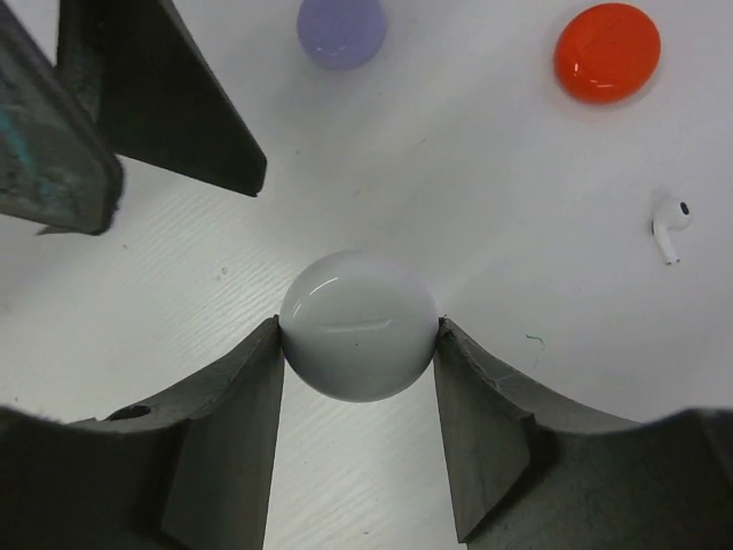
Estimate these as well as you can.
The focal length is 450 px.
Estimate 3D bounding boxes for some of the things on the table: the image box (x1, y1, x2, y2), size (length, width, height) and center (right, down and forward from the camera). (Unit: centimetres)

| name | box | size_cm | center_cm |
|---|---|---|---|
| red round object | [554, 3, 661, 104] | [4.7, 4.5, 2.0] | [12.1, -11.0, 22.7] |

